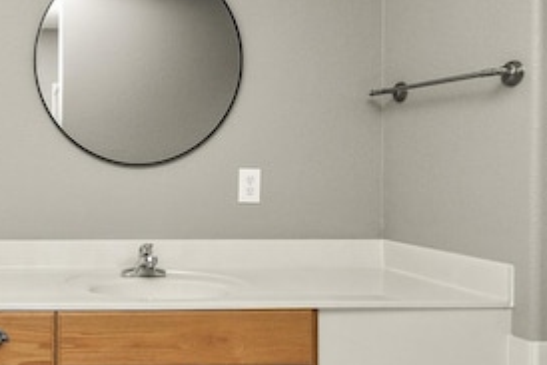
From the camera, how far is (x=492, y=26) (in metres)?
2.29

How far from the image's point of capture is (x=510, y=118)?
221 centimetres

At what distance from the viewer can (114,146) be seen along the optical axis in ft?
8.86

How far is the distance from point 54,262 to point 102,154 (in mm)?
385

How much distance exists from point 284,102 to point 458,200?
2.28ft

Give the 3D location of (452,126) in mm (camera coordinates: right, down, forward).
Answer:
(495, -156, 2476)

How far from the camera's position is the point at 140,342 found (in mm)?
2108

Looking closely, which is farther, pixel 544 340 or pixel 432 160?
pixel 432 160

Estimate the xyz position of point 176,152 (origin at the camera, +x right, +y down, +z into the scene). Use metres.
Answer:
(-0.32, -0.10, 2.75)

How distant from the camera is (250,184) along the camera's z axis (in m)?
2.81

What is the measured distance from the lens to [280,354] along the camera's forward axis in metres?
2.19

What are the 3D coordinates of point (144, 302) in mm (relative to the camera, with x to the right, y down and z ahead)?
(-332, 309, 2130)

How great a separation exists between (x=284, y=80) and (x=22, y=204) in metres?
0.96

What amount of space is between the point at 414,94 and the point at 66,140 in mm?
1107

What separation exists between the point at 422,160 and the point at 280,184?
1.54 ft

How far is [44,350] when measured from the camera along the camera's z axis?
2053 mm

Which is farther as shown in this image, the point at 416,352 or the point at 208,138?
the point at 208,138

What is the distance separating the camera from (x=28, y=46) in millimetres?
2644

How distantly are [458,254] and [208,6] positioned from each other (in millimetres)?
1115

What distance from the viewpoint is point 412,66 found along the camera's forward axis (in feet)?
8.91
